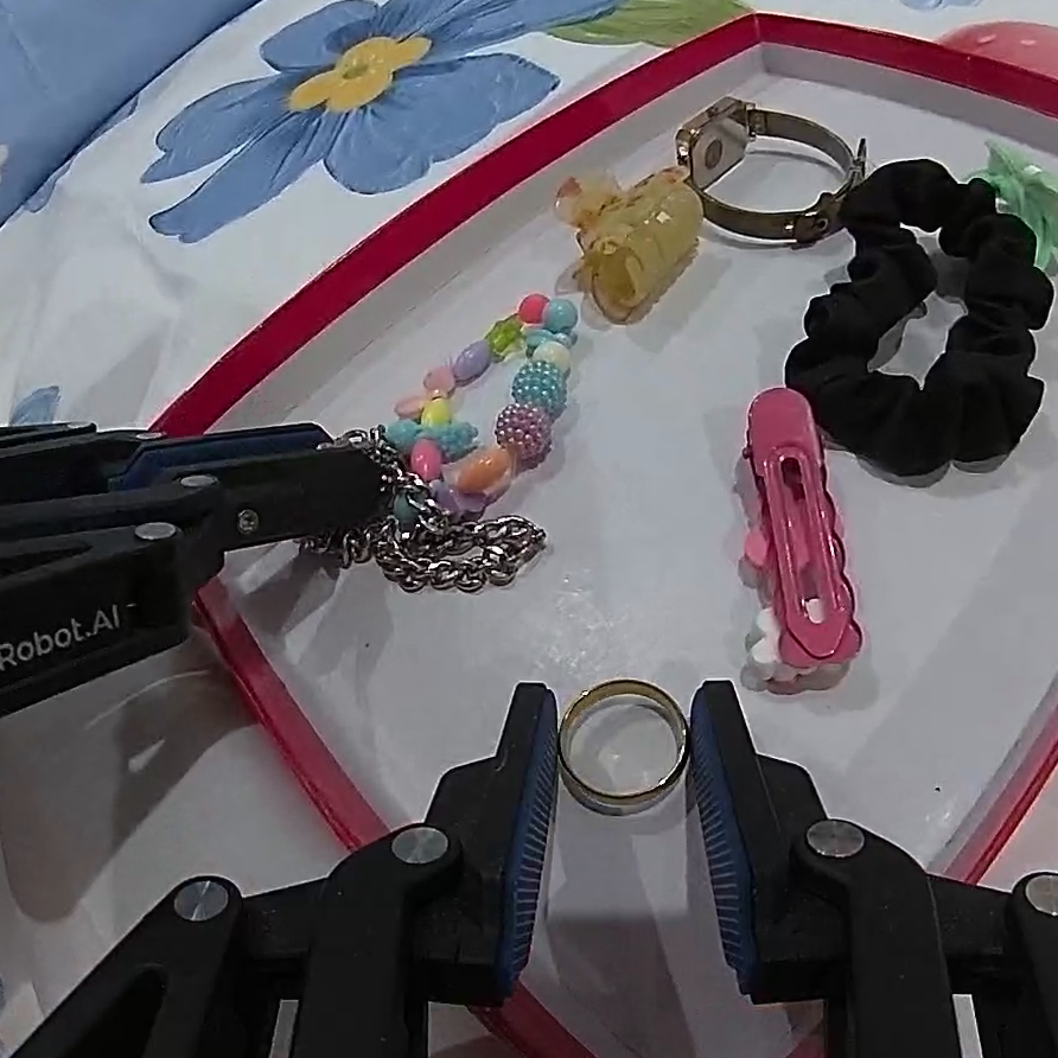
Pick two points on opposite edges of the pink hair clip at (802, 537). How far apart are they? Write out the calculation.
Real size ≈ 1.9 cm
Edge pixels: (744, 542), (843, 535)
Size in pixels = √((843 - 744)² + (542 - 535)²) = 99 px
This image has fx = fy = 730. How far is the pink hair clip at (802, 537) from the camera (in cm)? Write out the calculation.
Depth = focal length · real size / size in pixels = 730 · 1.9 / 99 = 14.0 cm
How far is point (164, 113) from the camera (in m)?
0.373
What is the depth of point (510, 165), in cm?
21.9
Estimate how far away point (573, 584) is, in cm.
15.1
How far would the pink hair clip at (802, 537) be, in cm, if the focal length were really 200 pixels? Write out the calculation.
Depth = focal length · real size / size in pixels = 200 · 1.9 / 99 = 3.8 cm
